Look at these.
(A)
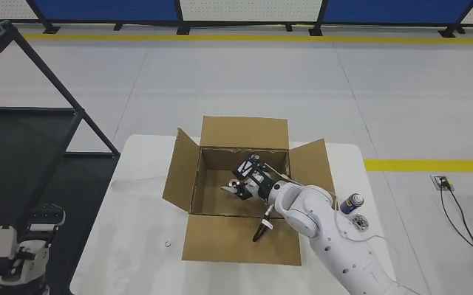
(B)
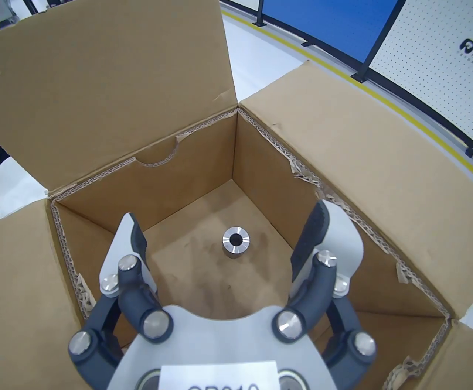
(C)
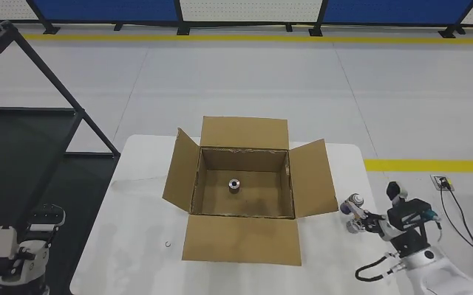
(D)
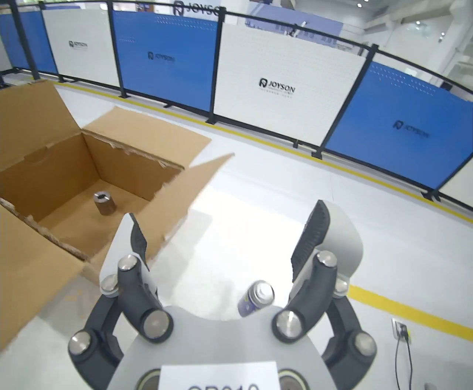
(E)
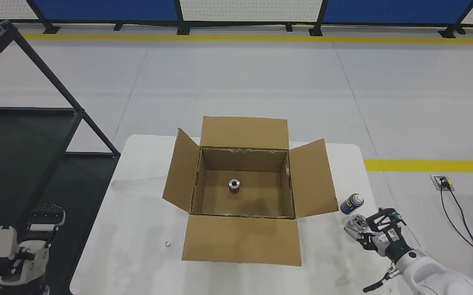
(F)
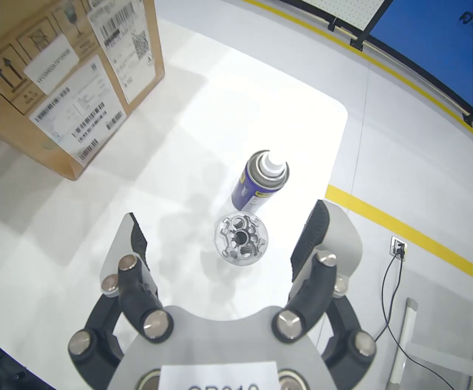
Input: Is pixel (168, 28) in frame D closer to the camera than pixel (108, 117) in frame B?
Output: No
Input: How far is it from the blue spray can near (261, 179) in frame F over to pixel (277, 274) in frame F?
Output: 140 millimetres
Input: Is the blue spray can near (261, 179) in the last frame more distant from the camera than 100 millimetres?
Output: Yes
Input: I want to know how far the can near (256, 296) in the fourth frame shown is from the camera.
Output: 275 millimetres
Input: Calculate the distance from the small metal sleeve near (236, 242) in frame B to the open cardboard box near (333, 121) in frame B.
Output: 197 millimetres
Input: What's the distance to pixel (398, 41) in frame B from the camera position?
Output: 1251 millimetres
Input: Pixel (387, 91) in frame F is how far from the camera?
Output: 1406 millimetres
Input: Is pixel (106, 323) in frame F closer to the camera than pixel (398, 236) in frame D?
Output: Yes
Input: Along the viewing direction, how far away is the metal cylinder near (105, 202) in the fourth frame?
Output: 410 millimetres
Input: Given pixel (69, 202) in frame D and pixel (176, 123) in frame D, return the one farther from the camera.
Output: Pixel (176, 123) in frame D
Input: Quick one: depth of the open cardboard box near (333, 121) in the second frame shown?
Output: 193 millimetres
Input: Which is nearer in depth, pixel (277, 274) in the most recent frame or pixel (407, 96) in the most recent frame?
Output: Pixel (277, 274) in the most recent frame
